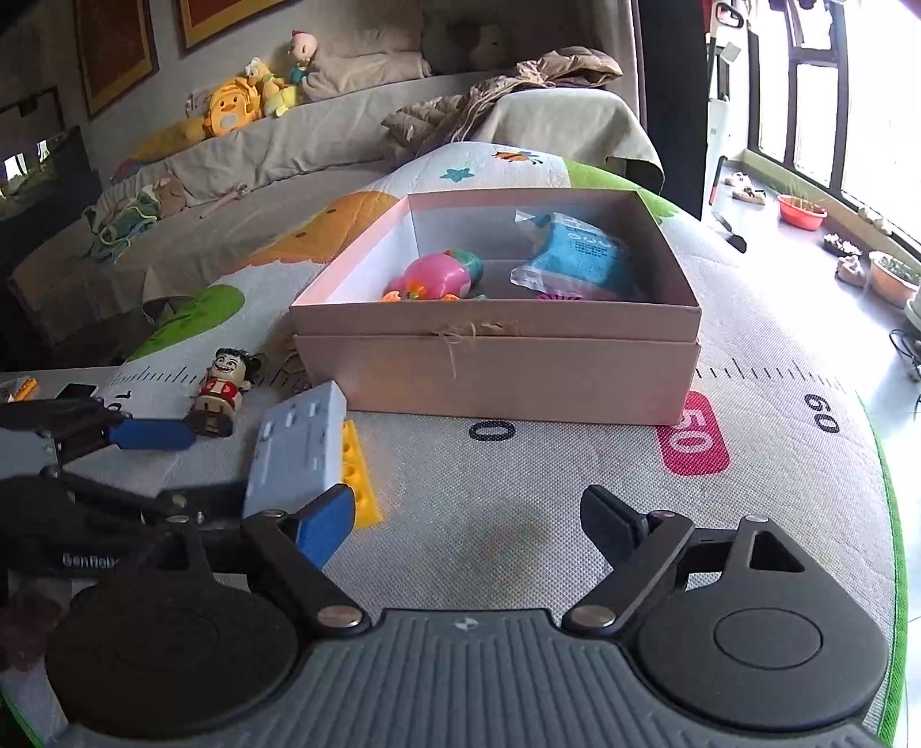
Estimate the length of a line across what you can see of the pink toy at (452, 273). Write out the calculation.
Real size ≈ 6.3 cm
Endpoints: (397, 278), (482, 271)
Size in pixels = √((482 - 397)² + (278 - 271)²) = 85 px
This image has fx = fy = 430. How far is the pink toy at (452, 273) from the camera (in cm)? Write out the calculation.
Depth = focal length × real size / size in pixels = 430 × 6.3 / 85 = 31.9 cm
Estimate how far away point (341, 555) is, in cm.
17.0
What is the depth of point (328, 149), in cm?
131.7
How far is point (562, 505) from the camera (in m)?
0.18
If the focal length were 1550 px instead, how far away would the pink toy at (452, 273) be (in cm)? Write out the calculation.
Depth = focal length × real size / size in pixels = 1550 × 6.3 / 85 = 114.9 cm
